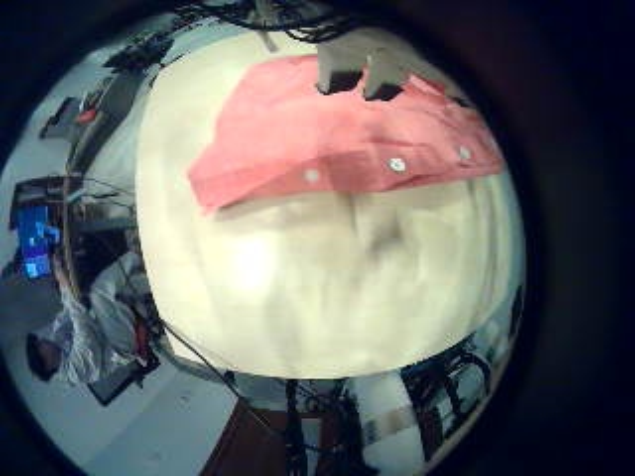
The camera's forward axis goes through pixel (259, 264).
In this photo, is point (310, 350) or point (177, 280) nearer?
point (310, 350)

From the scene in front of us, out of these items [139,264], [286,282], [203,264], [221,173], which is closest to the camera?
[221,173]

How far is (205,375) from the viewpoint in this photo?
4.780 ft

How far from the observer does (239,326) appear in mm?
211

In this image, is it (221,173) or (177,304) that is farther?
(177,304)

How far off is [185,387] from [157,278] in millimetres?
1856

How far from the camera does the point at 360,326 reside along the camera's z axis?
16.3 cm

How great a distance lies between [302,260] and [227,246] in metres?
0.09

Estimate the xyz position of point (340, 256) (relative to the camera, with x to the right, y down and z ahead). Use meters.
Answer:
(0.090, -0.008, 0.153)

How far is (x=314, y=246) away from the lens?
158 mm

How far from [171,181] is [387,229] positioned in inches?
11.60

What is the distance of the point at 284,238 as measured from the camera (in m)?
0.17

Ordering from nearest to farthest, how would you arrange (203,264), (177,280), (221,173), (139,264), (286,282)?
(221,173) < (286,282) < (203,264) < (177,280) < (139,264)

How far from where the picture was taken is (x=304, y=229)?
15.7cm

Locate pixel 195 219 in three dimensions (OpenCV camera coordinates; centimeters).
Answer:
(-8.8, -6.1, 18.9)

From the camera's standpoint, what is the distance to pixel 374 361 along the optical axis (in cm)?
16.8

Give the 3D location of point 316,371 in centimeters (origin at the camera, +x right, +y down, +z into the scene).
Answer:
(9.2, 17.5, 19.7)

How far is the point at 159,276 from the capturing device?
233 mm

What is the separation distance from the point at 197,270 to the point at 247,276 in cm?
7.7

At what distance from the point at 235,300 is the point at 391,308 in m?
0.21

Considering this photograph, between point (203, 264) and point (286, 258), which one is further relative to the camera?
point (203, 264)

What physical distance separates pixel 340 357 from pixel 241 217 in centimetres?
24.3

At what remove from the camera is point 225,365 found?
245 millimetres
